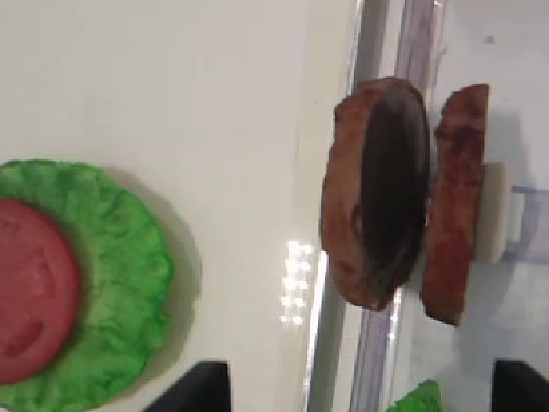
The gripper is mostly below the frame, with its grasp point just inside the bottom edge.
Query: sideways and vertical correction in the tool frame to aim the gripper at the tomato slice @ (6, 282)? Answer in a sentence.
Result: It's 6.2in left and 1.8in down.
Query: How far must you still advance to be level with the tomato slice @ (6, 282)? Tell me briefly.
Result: Estimated 6.6in.
